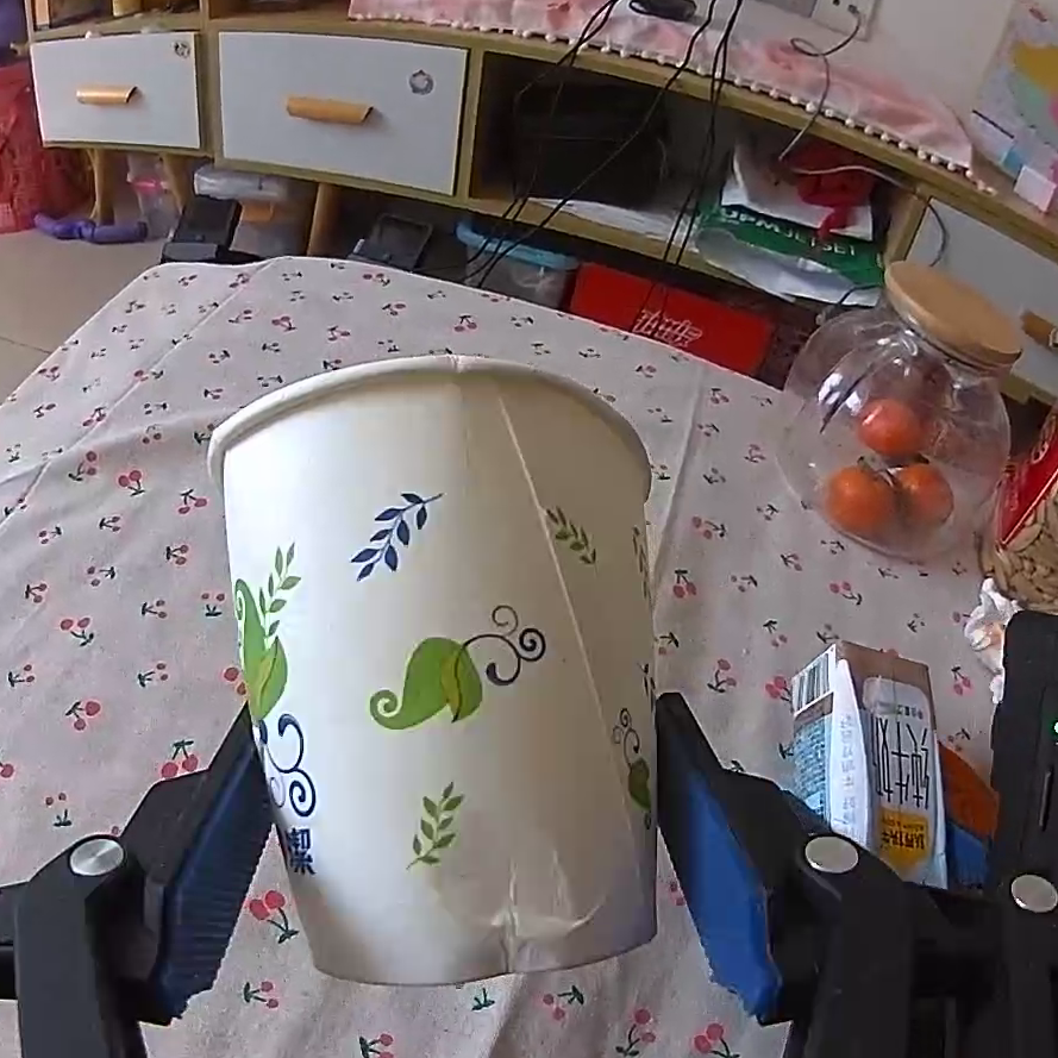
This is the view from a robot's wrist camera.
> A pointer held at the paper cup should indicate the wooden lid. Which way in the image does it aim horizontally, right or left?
Right
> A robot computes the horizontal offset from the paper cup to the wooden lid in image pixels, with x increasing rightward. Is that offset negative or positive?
Positive
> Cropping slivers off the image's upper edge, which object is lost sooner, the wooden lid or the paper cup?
The wooden lid
